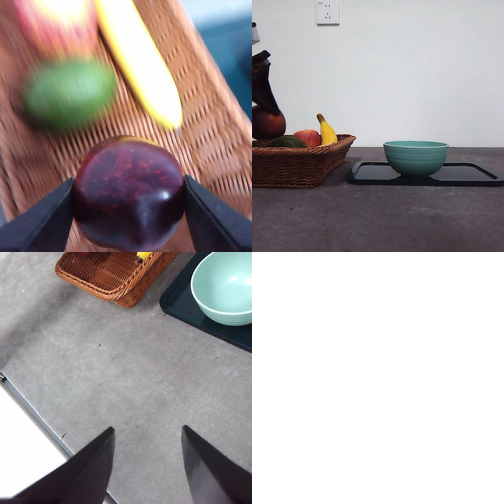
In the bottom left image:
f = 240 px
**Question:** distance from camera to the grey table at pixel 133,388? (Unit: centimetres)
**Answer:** 34.7

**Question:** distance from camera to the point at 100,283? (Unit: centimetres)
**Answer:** 46.5

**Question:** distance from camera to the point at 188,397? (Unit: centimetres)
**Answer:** 30.7

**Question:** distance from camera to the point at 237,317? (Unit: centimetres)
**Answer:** 27.2

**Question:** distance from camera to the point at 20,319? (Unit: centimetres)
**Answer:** 53.7

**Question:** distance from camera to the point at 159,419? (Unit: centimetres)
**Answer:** 31.1

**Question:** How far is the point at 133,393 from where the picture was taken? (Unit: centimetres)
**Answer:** 34.4

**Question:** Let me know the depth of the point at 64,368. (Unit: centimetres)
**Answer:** 42.2

